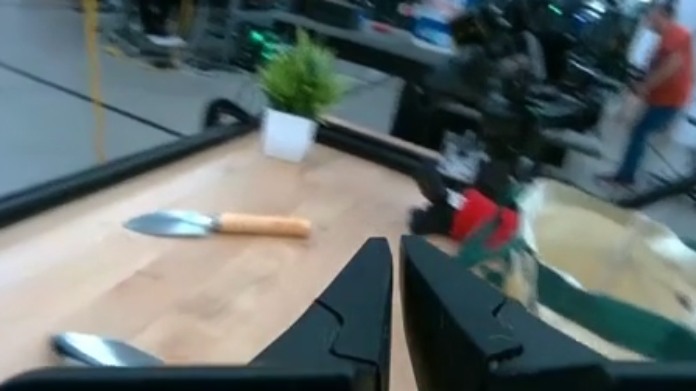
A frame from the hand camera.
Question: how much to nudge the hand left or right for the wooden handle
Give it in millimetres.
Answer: 113 millimetres to the left

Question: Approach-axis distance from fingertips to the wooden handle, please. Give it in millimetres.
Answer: 338 millimetres

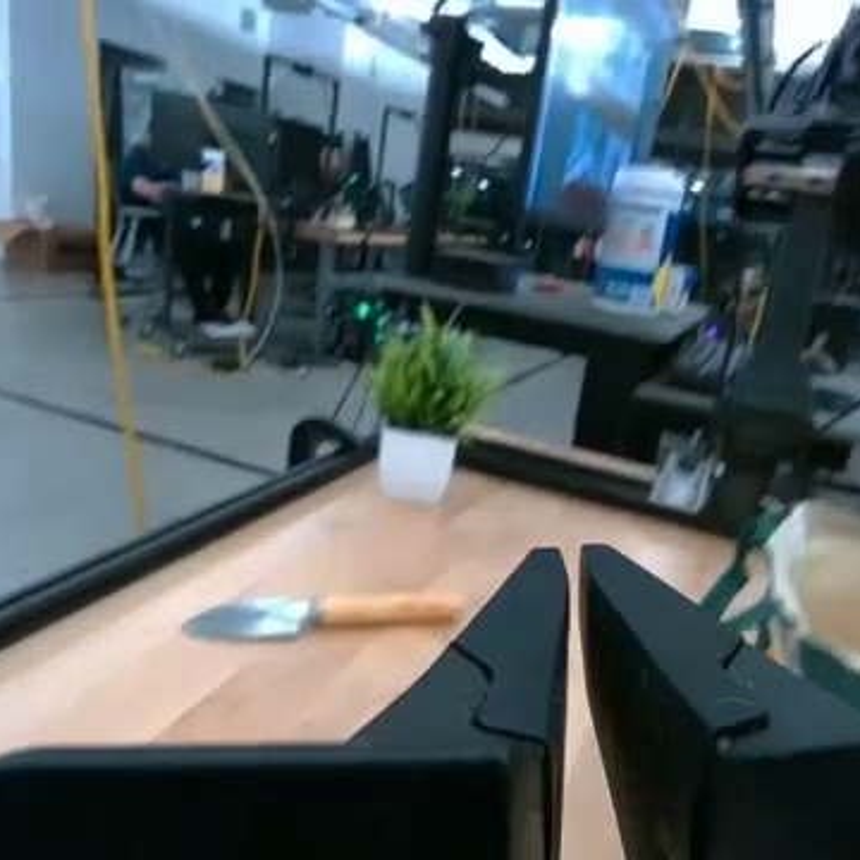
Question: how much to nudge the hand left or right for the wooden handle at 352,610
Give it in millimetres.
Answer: 100 millimetres to the left

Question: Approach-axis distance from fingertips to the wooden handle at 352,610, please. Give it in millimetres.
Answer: 324 millimetres

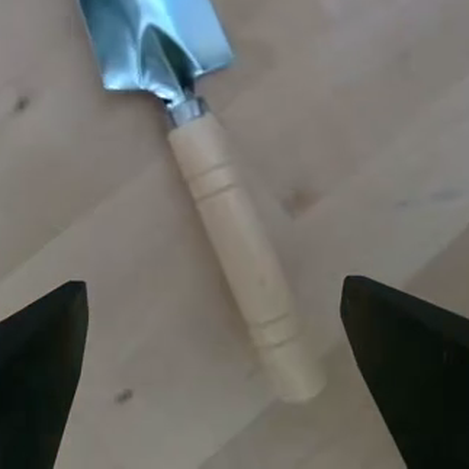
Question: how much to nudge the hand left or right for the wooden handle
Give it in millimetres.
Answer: 13 millimetres to the right

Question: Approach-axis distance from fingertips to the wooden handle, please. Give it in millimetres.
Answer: 51 millimetres

